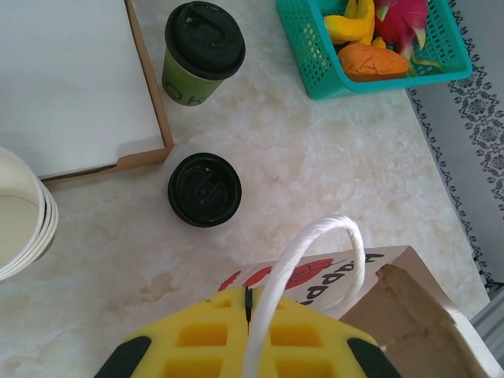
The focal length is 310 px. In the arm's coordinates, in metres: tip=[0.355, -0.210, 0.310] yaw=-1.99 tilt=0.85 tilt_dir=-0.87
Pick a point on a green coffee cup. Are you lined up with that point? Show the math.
Green coffee cup: at (187, 86)
Going straight down, the gripper lands at: (132, 287)
Error right in the image ≈ 0.028 m
Error up in the image ≈ 0.224 m
Image right, in the arm's axes = (cos(yaw), sin(yaw)) = (cos(-1.99), sin(-1.99)) = (-0.407, -0.913)
Image up, in the arm's axes = (-sin(yaw), cos(yaw)) = (0.913, -0.407)
Move = error right · image right + error up · image up = 0.028 · (-0.407, -0.913) + 0.224 · (0.913, -0.407) = (0.193, -0.117) m
Target = tip + move = (0.355, -0.210) + (0.193, -0.117) = (0.548, -0.327) m
Distance to move = √(0.193² + (-0.117)²) = 0.226 m
Lined up (within 0.02 m)? 0.226 ≥ 0.02, so no
